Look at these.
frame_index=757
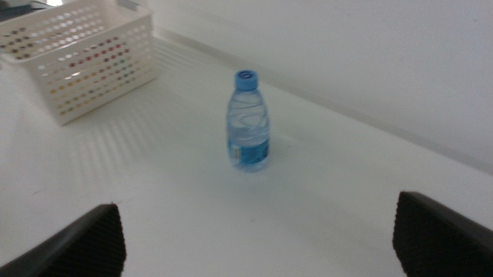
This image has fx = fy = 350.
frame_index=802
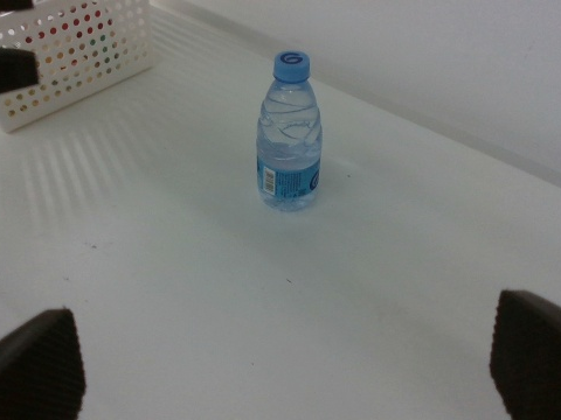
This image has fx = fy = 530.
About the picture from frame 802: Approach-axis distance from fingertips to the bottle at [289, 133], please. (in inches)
That'd be 15.7 inches.

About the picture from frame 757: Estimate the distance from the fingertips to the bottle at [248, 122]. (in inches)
Around 15.4 inches, I'd say.

